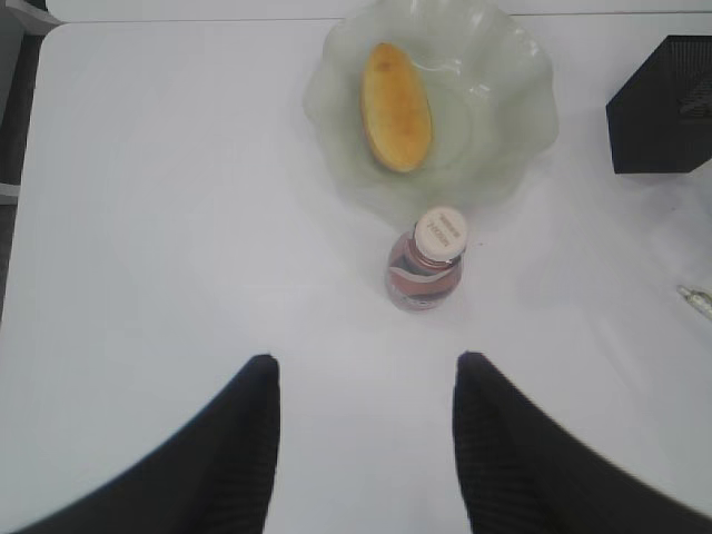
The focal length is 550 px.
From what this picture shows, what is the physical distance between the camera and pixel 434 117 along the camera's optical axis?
20.70 inches

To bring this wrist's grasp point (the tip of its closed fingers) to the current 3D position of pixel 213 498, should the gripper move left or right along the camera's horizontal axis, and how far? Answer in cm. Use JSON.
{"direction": "left", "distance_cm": 2.1}

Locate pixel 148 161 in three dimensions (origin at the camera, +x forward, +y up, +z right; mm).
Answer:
(521, 82, -197)

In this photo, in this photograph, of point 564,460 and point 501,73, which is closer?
point 564,460

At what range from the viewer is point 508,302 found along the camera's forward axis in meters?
0.484

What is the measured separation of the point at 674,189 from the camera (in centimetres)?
50.9

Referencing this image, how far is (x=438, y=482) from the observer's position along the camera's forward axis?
44.7 cm

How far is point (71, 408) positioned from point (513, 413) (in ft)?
1.551

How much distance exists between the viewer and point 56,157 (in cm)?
52.3

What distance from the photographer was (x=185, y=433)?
86mm

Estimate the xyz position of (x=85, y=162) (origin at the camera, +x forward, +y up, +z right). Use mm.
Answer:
(521, 81, -257)

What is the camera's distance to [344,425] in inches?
18.07

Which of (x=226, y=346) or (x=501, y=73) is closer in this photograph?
(x=226, y=346)

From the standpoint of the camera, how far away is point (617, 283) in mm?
487

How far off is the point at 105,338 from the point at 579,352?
410 mm

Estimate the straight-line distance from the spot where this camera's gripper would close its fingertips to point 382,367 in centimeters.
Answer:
35.7

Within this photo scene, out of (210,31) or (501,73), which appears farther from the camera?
(210,31)

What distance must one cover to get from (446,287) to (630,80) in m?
0.263

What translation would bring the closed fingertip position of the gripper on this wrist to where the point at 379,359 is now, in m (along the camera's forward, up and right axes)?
(0.352, -0.065, 0.018)

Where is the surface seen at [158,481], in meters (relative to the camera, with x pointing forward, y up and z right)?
(0.073, -0.031, -0.026)

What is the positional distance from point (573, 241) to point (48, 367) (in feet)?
1.556

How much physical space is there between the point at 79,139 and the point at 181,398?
0.874 ft

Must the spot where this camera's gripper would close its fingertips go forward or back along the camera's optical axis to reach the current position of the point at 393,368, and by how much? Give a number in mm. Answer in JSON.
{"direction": "forward", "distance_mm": 350}

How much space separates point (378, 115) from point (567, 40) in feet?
0.752

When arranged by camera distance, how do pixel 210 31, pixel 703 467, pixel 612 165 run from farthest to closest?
pixel 210 31 → pixel 612 165 → pixel 703 467

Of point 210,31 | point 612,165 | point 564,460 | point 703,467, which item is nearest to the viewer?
point 564,460

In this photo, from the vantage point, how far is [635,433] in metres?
0.456
